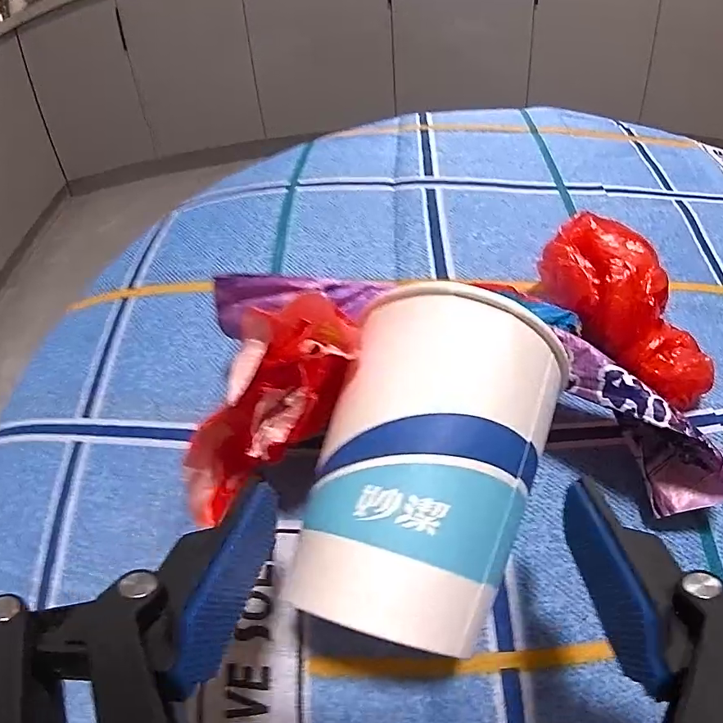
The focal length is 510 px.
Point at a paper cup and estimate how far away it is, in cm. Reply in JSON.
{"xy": [443, 412], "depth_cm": 11.6}
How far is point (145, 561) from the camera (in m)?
0.140
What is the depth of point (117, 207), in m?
1.432
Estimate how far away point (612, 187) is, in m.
0.283
